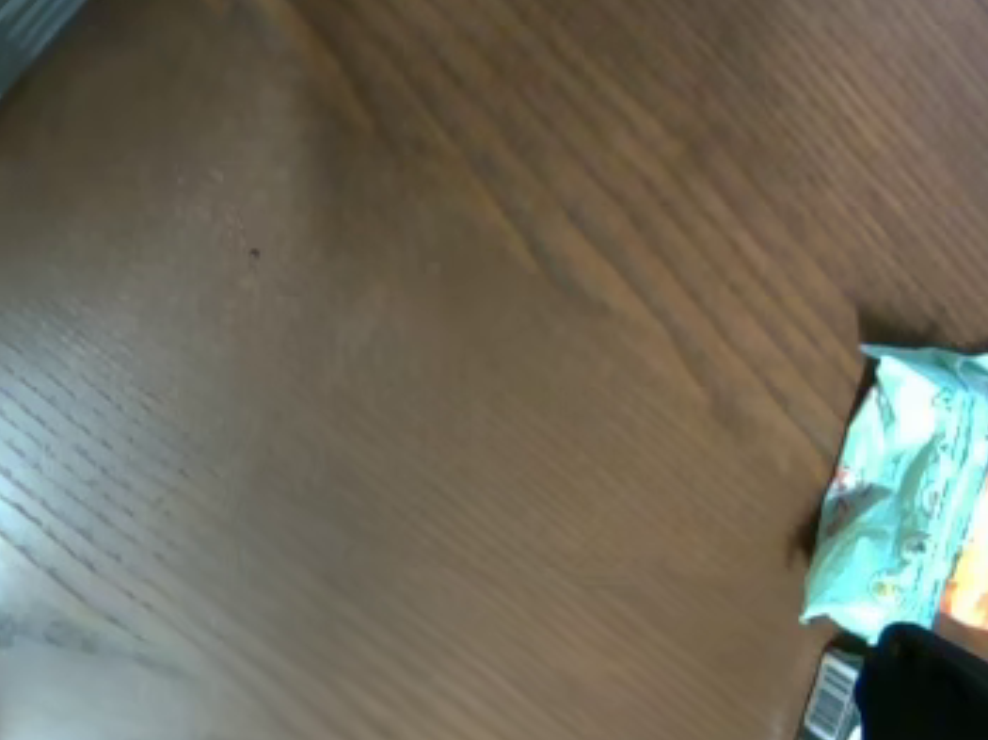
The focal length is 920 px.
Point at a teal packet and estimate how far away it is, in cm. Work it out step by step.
Pixel: (916, 464)
Edges: (868, 639), (940, 351)
Size in pixels = √((940 - 868)² + (639 - 351)²) = 297 px
True size ≈ 10.9 cm
Depth = focal length × true size / size in pixels = 920 × 10.9 / 297 = 33.8 cm
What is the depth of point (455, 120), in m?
0.306
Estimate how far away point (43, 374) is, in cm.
28.6
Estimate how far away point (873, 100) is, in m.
0.342
